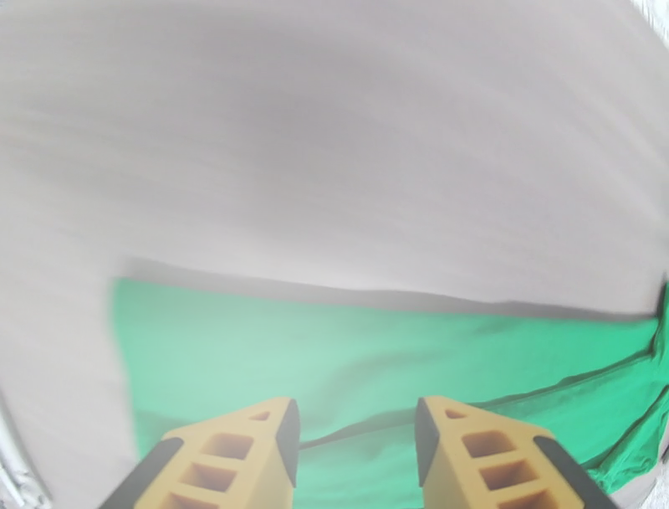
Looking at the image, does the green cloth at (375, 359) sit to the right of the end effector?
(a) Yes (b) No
(a)
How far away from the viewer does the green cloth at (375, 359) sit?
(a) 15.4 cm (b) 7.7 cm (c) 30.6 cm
(a)
